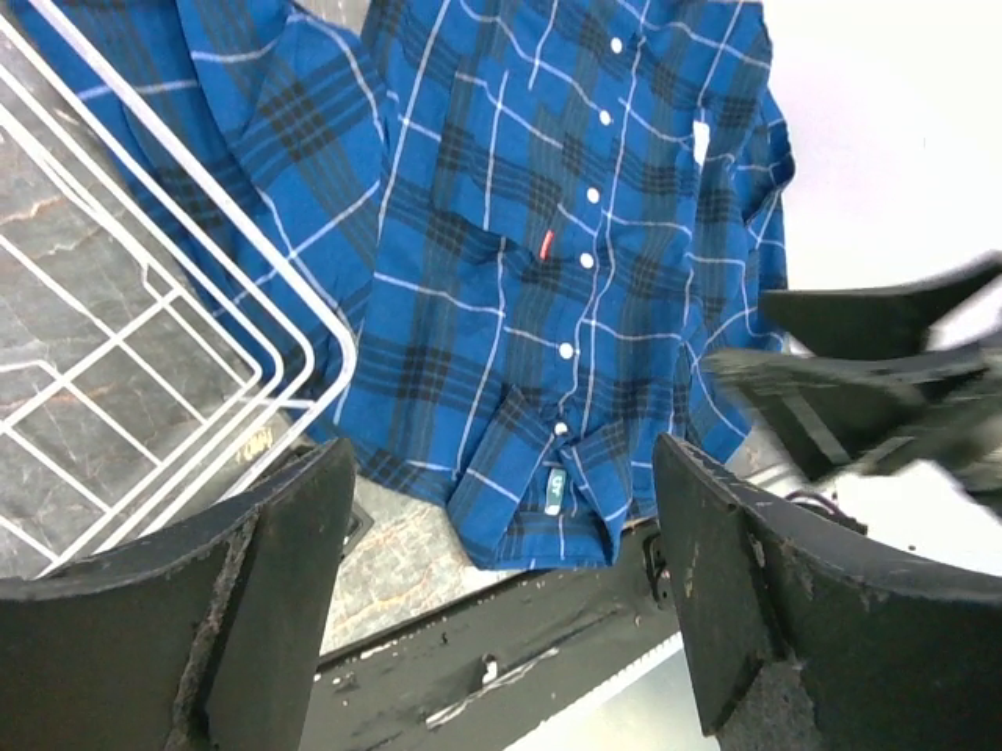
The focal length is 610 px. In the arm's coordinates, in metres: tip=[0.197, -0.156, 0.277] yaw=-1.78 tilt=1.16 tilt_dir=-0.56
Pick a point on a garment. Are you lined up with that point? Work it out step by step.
Garment: at (492, 179)
Going straight down, the gripper lands at: (226, 468)
Offset right in the picture ≈ 0.182 m
Offset up in the picture ≈ 0.231 m
Picture right, in the arm's axes = (cos(yaw), sin(yaw)) = (cos(-1.78), sin(-1.78)) = (-0.208, -0.978)
Picture up, in the arm's axes = (-sin(yaw), cos(yaw)) = (0.978, -0.208)
Move = offset right · picture right + offset up · picture up = 0.182 · (-0.208, -0.978) + 0.231 · (0.978, -0.208) = (0.188, -0.226) m
Target = tip + move = (0.197, -0.156) + (0.188, -0.226) = (0.385, -0.382) m
Length of the move = √(0.188² + (-0.226)²) = 0.294 m
Lined up (within 0.02 m)? 0.294 ≥ 0.02, so no
